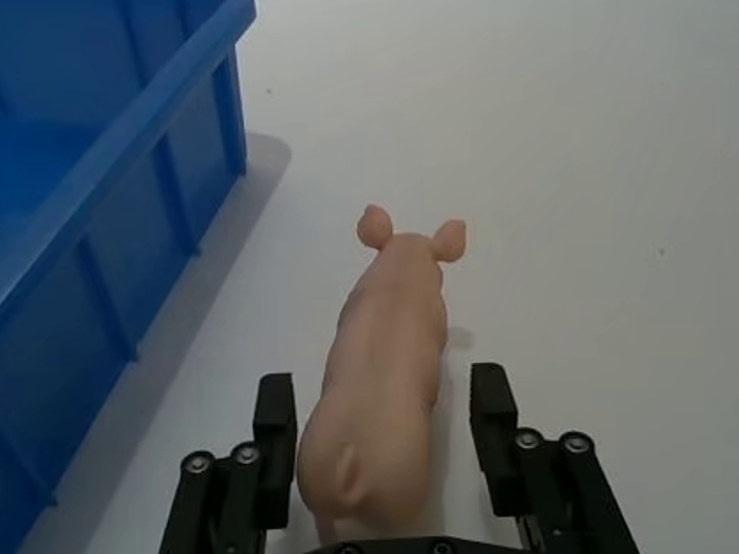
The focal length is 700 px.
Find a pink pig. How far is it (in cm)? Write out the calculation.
Location: (384, 324)
Endpoints: (325, 368), (439, 385)
Size in pixels = √((439 - 325)² + (385 - 368)²) = 115 px
Physical size ≈ 2.7 cm
Depth = focal length · physical size / size in pixels = 700 · 2.7 / 115 = 16.4 cm
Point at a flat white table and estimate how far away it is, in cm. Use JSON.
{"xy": [649, 146], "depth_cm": 29.8}
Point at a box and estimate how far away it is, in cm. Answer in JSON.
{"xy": [68, 218], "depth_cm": 16.3}
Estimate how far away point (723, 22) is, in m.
0.373
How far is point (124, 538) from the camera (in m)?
0.177
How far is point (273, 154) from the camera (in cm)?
29.4
